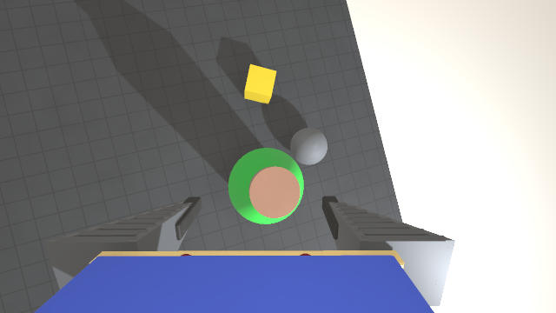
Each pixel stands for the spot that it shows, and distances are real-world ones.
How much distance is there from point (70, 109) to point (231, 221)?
0.212m

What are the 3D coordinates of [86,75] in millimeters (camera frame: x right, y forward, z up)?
(-209, 240, 89)

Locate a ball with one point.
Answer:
(308, 146)

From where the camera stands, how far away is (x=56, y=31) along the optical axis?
0.778ft

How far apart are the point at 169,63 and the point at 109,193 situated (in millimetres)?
159

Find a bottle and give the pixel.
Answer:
(267,186)

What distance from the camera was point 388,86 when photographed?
1.022 m

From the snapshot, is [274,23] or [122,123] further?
[274,23]

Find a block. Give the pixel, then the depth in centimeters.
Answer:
(260, 83), 24.1 centimeters

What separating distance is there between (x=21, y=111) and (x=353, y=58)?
0.383 m

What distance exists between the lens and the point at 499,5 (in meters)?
1.148

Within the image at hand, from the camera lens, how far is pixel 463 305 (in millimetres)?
1040

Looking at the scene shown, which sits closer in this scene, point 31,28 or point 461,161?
point 31,28

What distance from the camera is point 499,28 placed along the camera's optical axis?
114.1 cm

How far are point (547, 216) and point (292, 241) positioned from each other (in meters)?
1.651

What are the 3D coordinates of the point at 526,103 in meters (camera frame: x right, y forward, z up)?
(1.299, 1.150, 0.280)

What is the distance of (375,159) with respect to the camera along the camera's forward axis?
0.293 meters

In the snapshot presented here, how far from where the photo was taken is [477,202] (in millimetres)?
1076

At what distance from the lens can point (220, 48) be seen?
0.265 metres
